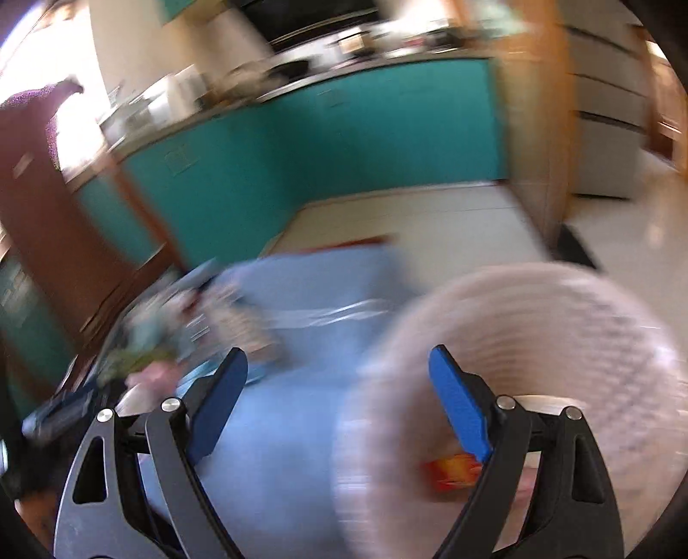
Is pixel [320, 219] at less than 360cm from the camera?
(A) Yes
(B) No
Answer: A
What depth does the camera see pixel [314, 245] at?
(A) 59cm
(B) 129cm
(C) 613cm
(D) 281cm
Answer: B
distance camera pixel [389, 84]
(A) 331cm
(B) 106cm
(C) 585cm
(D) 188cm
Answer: B
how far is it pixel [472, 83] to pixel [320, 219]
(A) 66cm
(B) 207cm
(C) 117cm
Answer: C
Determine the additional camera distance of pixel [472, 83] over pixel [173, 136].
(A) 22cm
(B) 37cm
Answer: A
